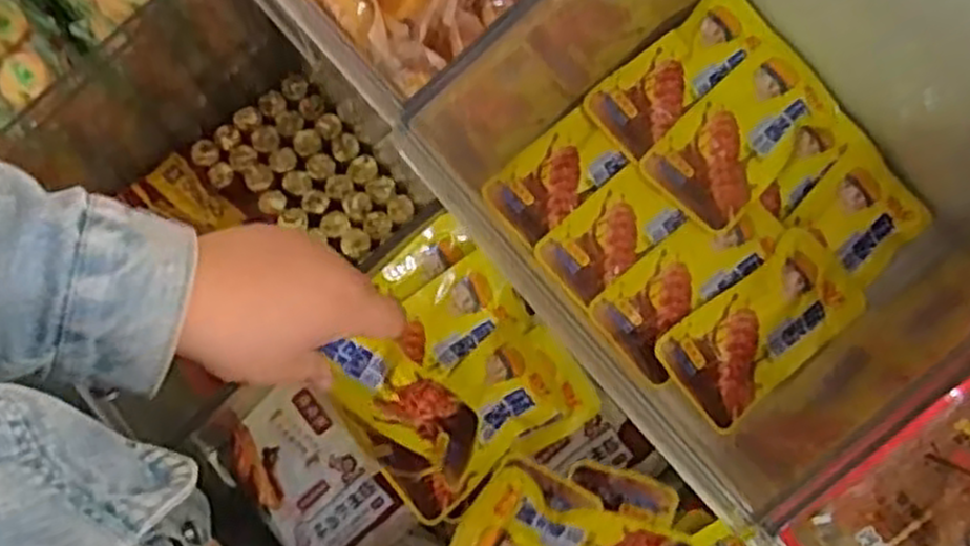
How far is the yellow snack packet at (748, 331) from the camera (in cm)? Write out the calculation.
Edges: (686, 393), (837, 263)
True span ≈ 12.9 cm
Span in the image = √((837 − 686)² + (393 − 263)²) = 199 px
Focal length ≈ 840 px
Depth = focal length × true span ÷ span in the image = 840 × 12.9 ÷ 199 = 54.5 cm
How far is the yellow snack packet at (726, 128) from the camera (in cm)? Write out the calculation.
Edges: (675, 201), (809, 67)
True span ≈ 12.7 cm
Span in the image = √((809 − 675)² + (201 − 67)²) = 190 px
Depth = focal length × true span ÷ span in the image = 840 × 12.7 ÷ 190 = 56.1 cm
